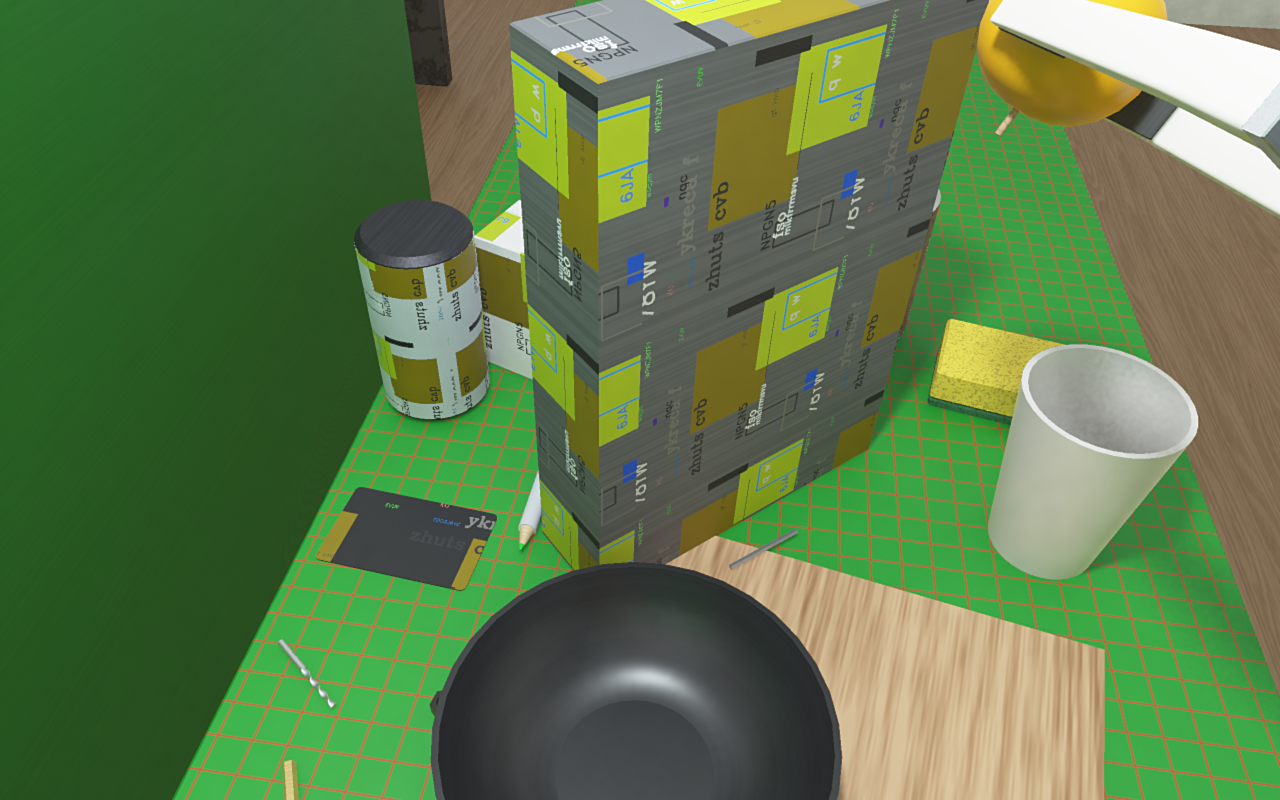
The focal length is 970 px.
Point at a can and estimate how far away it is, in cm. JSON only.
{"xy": [425, 307], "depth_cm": 53.8}
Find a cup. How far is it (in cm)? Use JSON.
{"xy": [1072, 477], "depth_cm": 46.4}
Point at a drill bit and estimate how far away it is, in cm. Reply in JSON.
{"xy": [305, 671], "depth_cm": 47.0}
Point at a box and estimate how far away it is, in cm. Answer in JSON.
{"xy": [720, 247], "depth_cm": 39.6}
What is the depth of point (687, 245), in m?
0.383
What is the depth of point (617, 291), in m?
0.374
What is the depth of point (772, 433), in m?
0.511
